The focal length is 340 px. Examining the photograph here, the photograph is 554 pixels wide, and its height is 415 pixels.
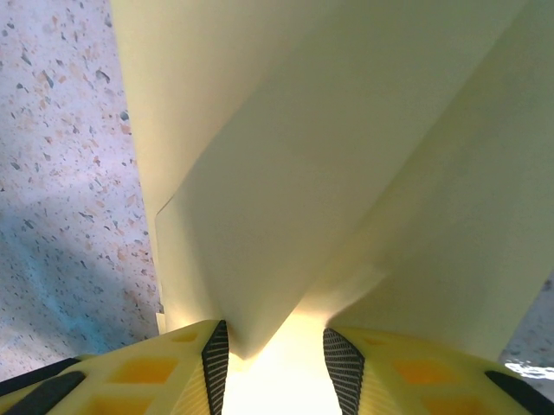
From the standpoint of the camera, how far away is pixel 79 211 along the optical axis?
11.5 centimetres

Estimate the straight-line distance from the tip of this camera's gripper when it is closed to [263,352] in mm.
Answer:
17

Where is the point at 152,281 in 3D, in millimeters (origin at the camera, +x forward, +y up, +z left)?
(114, -24, 42)

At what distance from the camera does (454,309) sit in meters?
0.071

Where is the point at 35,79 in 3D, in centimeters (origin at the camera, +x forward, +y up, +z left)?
(9.5, 3.7, 6.9)

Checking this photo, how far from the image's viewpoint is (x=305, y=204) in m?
0.075

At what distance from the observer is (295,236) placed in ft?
0.264

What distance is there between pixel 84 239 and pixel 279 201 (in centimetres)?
8.3

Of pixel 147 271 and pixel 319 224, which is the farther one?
pixel 147 271

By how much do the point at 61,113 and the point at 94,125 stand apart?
0.043 ft

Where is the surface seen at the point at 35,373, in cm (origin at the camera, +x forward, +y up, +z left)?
(11.9, -5.8, 8.6)

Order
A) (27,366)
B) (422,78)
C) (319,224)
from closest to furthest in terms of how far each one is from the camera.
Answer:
(422,78) → (319,224) → (27,366)

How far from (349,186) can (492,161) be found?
25 millimetres

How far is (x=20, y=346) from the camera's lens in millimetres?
207

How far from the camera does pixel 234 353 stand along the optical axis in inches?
4.42

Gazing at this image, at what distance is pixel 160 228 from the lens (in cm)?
10.0

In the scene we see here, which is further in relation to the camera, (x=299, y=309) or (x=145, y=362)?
(x=299, y=309)

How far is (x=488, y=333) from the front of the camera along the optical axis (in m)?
0.070

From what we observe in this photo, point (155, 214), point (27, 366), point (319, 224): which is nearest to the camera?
point (319, 224)

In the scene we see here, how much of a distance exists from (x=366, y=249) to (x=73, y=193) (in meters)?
0.096

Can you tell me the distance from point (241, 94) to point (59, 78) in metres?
0.057

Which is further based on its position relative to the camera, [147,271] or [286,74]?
[147,271]

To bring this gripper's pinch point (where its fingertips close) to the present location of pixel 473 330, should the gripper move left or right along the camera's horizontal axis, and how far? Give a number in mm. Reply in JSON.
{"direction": "right", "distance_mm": 40}

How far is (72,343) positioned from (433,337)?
0.563ft

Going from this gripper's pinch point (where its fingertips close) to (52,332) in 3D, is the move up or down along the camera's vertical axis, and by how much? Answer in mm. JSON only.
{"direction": "down", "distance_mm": 29}

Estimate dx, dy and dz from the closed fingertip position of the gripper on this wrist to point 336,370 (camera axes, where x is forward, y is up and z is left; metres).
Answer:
(-0.005, -0.007, -0.014)

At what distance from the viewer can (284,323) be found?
0.313 feet
